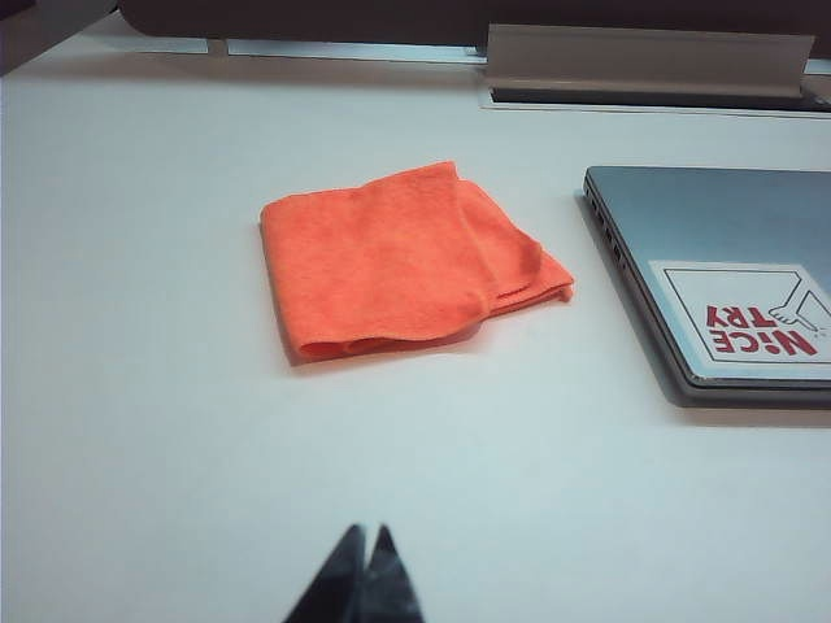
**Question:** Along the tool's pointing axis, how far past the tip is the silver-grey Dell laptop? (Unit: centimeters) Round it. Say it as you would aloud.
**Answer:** Twenty-four centimetres.

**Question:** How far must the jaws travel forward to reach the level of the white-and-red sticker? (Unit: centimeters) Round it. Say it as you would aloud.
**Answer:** Twenty centimetres.

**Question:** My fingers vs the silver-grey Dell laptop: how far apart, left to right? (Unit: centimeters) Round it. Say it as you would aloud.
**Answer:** Right by eighteen centimetres.

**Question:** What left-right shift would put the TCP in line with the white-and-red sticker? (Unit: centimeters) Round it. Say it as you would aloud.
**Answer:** Right by seventeen centimetres.

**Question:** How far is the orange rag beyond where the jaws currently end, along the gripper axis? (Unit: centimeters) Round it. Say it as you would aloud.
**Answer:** Twenty-six centimetres.

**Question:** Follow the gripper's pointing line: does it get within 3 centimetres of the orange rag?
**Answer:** No.

